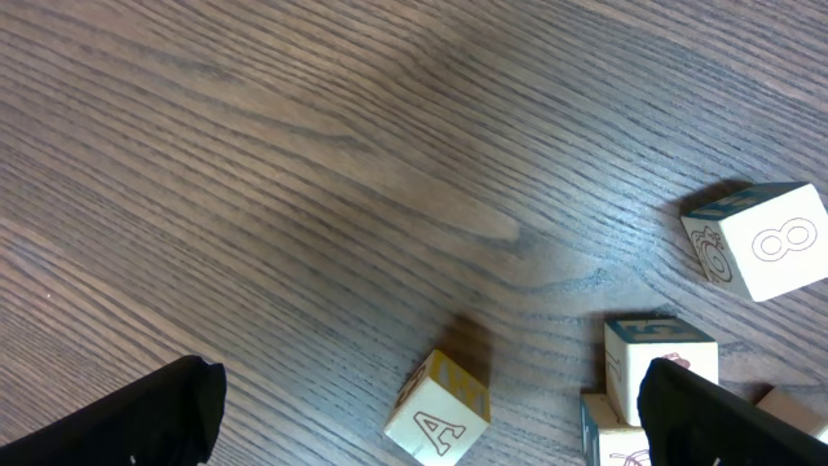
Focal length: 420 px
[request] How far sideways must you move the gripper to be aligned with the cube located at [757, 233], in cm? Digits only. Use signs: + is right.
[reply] 11.3
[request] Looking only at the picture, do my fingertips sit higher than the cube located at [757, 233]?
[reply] no
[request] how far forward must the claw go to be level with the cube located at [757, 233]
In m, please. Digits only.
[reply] 0.053
